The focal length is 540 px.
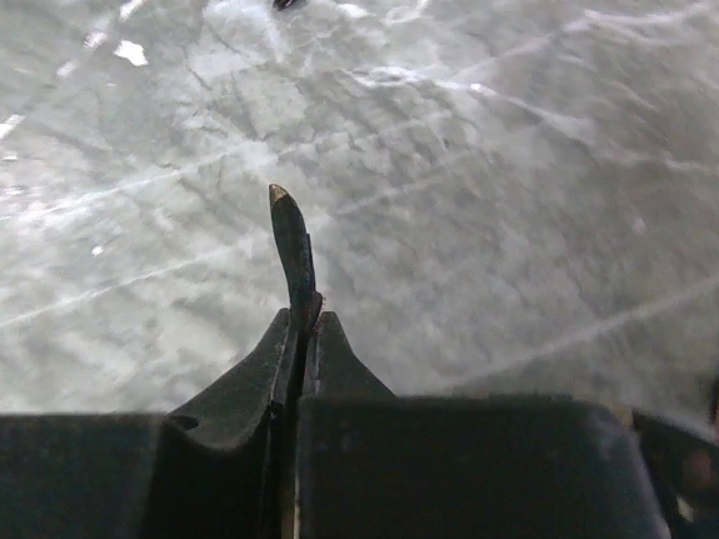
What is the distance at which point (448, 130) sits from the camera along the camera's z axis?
175mm

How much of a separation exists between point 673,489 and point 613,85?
13.7 cm

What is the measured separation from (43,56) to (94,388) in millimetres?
105

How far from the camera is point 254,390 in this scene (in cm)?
8.8

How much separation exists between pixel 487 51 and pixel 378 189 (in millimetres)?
55

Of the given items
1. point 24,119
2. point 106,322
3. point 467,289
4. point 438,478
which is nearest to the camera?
point 438,478

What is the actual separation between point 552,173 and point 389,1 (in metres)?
0.078

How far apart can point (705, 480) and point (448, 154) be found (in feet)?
0.447

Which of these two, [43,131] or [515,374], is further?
[515,374]

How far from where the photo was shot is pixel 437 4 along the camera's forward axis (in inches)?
6.42

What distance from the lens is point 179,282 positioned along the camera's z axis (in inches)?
6.79

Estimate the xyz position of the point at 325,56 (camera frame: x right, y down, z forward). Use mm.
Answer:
(-10, -64, 161)

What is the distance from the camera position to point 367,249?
0.596ft

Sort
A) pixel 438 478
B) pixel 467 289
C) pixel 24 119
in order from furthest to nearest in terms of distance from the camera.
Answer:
pixel 467 289
pixel 24 119
pixel 438 478

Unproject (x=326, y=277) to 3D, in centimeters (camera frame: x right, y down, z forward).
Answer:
(-1.1, 0.2, 18.2)

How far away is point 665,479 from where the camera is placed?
19.0 centimetres

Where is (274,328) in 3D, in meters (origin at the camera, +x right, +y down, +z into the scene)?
(-0.020, 0.014, 0.125)

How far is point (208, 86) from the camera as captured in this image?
0.157 m

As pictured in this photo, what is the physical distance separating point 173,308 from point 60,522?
0.152 m

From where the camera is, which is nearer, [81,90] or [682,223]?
[81,90]

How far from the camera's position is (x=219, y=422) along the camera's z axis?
0.074 meters

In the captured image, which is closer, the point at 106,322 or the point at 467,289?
the point at 106,322

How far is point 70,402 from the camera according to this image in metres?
0.177
